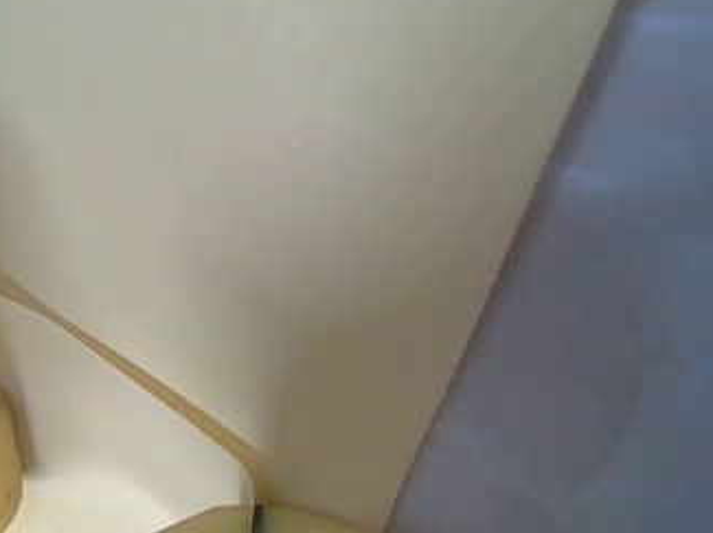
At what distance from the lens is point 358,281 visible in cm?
8.1

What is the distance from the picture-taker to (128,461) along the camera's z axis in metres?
0.100

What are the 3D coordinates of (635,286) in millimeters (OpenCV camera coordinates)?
(22, 1, 72)

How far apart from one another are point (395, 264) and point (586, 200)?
0.69 inches

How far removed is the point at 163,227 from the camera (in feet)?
0.288

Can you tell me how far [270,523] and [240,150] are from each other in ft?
0.119

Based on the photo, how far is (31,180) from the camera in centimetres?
9.2

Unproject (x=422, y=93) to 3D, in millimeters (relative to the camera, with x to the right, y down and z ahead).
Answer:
(5, -15, 73)

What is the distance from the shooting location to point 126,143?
3.39 inches

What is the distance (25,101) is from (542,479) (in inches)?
2.54

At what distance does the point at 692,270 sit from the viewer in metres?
0.070

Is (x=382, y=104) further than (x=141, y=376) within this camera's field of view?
No

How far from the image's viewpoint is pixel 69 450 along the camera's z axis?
104mm

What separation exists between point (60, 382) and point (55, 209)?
2.2 centimetres

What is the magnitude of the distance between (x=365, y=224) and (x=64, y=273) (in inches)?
1.47

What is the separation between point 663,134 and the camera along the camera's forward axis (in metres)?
0.068

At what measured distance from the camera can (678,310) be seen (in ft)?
0.236

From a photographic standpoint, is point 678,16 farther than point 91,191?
No

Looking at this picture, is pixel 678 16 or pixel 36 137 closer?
pixel 678 16

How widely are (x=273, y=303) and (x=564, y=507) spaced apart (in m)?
0.033

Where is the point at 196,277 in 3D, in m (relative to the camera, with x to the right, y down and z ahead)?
(-0.017, 0.001, 0.088)
